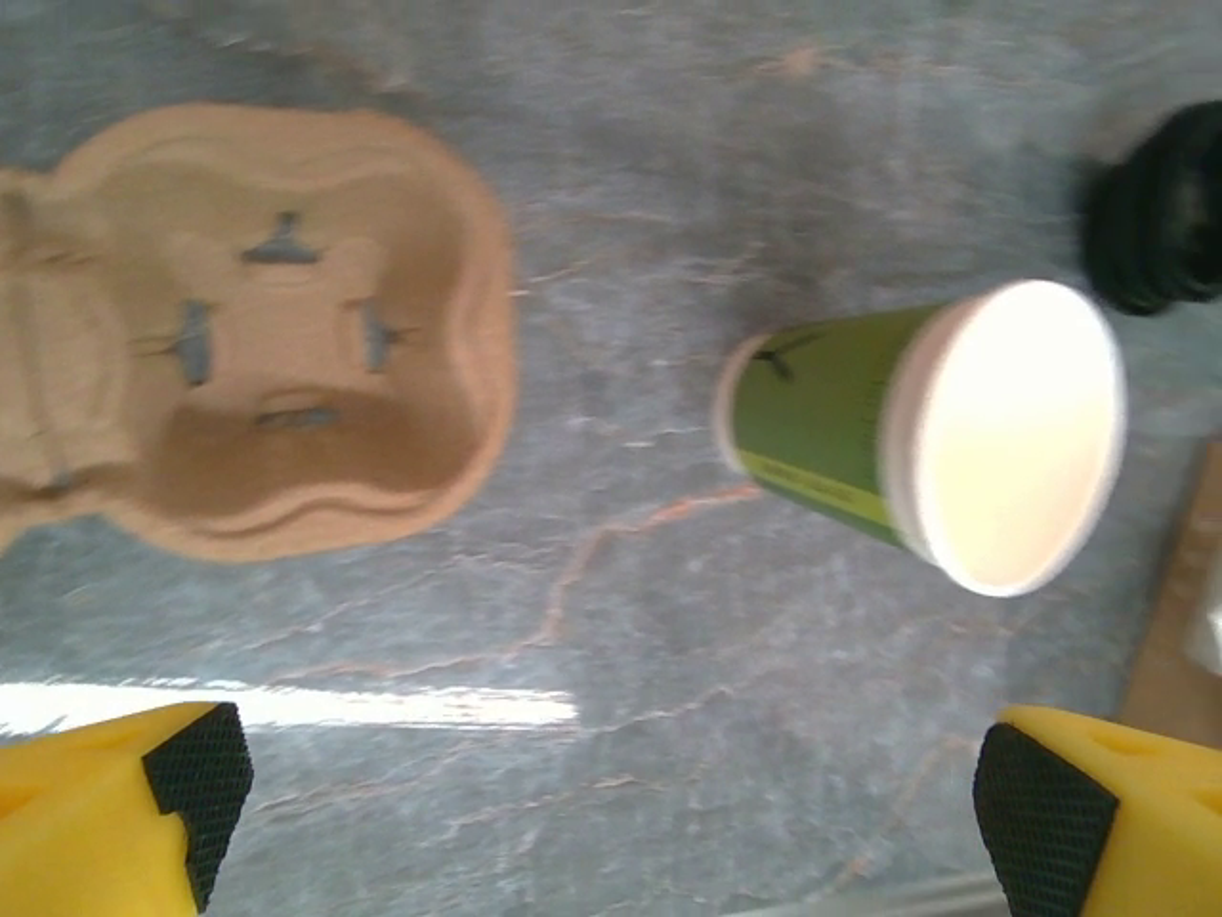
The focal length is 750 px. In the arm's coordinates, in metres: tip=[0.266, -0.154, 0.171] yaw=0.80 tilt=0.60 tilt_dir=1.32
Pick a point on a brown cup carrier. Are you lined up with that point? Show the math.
Brown cup carrier: pixel (256, 310)
Spot straight below the gripper: (382, 533)
Gap right in the image: about -0.022 m
Gap up in the image: about 0.058 m
Image right, in the arm's axes = (cos(yaw), sin(yaw)) = (cos(0.80), sin(0.80)) = (0.697, 0.717)
Image up, in the arm's axes = (-sin(yaw), cos(yaw)) = (-0.717, 0.697)
Move = gap right * image right + gap up * image up = -0.022 * (0.697, 0.717) + 0.058 * (-0.717, 0.697) = (-0.057, 0.025) m
New position = tip + move = (0.266, -0.154) + (-0.057, 0.025) = (0.209, -0.129) m
Distance to move = sqrt((-0.057)^2 + 0.025^2) = 0.062 m
Lined up (within 0.02 m)? 0.062 >= 0.02, so no
